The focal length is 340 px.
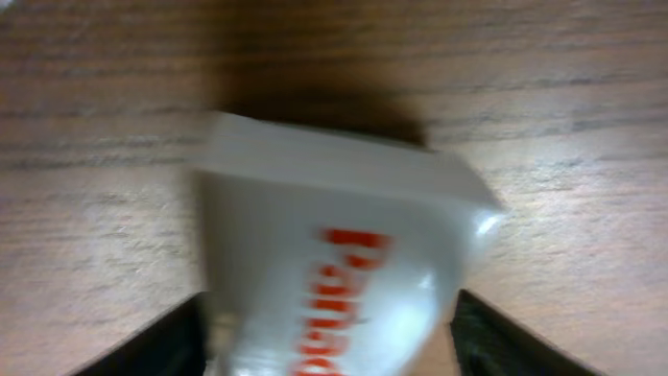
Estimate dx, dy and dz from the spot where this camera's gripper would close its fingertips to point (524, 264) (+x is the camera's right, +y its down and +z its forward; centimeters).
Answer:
(6.0, -1.0, 0.9)

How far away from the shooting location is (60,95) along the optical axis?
0.068 m

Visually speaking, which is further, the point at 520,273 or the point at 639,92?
the point at 520,273

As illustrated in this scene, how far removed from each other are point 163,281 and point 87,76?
5.7cm

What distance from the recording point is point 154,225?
8.7 centimetres

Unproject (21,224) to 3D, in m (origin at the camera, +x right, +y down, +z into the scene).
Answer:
(-0.078, 0.009, 0.083)

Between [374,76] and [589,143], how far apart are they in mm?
58

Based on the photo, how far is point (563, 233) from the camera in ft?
0.324

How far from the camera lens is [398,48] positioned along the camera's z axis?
2.71 inches

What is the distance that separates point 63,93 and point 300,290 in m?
0.063

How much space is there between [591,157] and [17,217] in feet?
0.473

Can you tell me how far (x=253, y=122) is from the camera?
0.072m

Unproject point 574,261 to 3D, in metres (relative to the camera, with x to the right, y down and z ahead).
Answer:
(0.075, 0.023, 0.105)

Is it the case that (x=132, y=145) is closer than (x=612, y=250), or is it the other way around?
(x=132, y=145)

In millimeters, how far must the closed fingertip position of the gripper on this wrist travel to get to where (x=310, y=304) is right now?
25

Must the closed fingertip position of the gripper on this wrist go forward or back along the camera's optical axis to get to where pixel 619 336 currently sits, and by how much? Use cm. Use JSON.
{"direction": "forward", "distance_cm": 3.5}

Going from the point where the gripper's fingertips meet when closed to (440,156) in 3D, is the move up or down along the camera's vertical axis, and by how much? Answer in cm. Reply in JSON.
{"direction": "up", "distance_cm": 4.2}

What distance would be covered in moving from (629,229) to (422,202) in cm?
7.8

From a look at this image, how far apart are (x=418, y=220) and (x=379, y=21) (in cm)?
4.0

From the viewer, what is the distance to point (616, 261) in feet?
0.351

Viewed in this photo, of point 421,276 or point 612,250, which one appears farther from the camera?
point 612,250

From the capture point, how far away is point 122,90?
0.069 m

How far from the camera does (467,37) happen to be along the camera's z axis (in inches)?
2.70

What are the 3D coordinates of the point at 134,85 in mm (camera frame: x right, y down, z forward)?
(-41, -21, 68)

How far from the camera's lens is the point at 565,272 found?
0.108m
